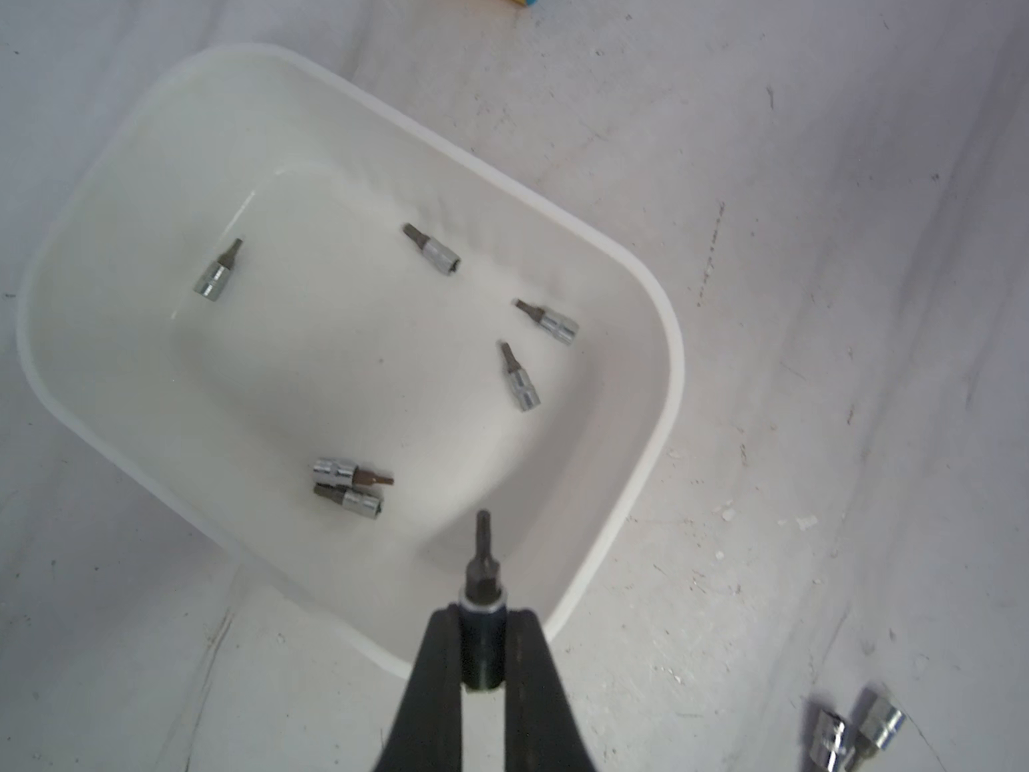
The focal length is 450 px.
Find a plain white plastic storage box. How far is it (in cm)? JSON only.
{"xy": [343, 358], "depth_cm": 23.4}
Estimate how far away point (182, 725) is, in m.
0.219
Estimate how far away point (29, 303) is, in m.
0.179
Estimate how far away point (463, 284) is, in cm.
23.5
